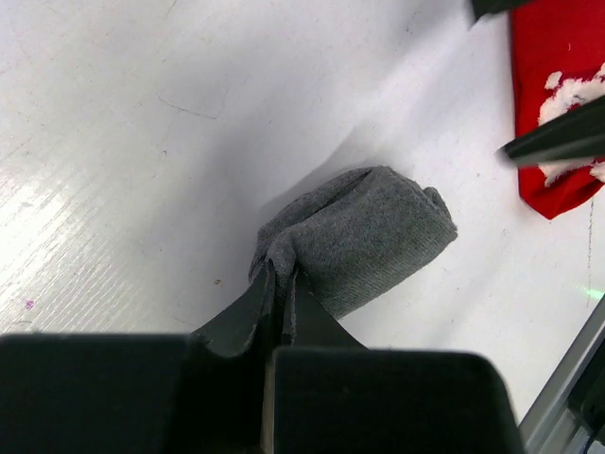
Treating the image as a 2D array with row 0 at the bottom, is the red sock @ [558, 33] in a lower-numbered row than the grey knitted sock @ [362, 232]?
(A) yes
(B) no
B
From the camera's own point of view, is the red sock @ [558, 33] toward its right or left?
(A) right
(B) left
A
With zero at the image's left edge, would a horizontal ruler reading at the red sock @ [558, 33] exceed one at the grey knitted sock @ [362, 232]?
(A) yes
(B) no
A
Sweeping upward from the bottom border of the picture, would the red sock @ [558, 33] be reached before the grey knitted sock @ [362, 232]?
(A) yes
(B) no
B
